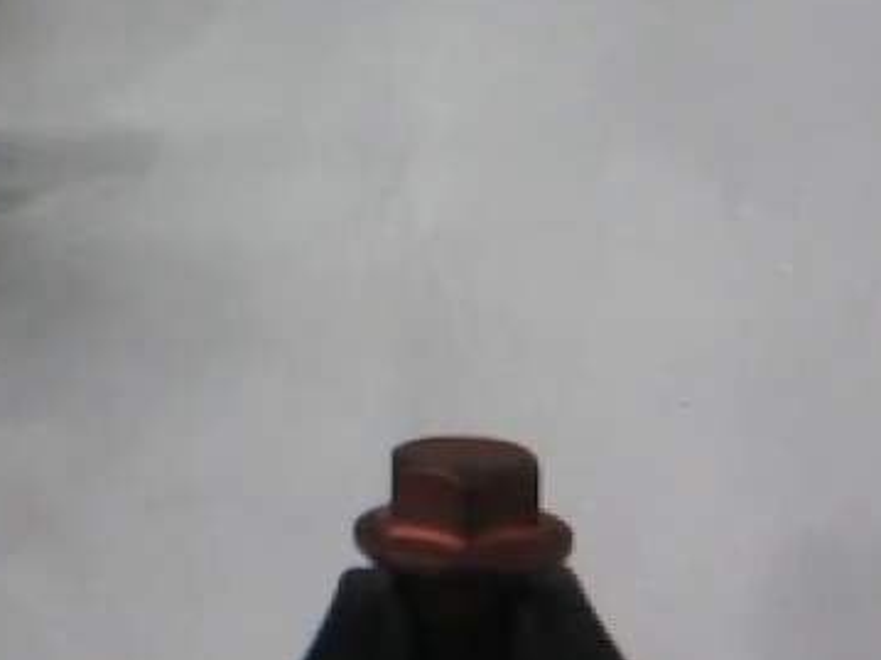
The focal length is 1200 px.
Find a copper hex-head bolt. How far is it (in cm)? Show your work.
Location: (465, 511)
Opposite edges: (462, 569), (466, 437)
Apparent span = sqrt((466 - 462)**2 + (569 - 437)**2) = 132 px
Actual span ~ 1.2 cm
Depth = focal length * actual span / apparent span = 1200 * 1.2 / 132 = 10.9 cm
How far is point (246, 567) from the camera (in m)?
0.376
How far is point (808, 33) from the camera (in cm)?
51.6
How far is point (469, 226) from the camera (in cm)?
45.7
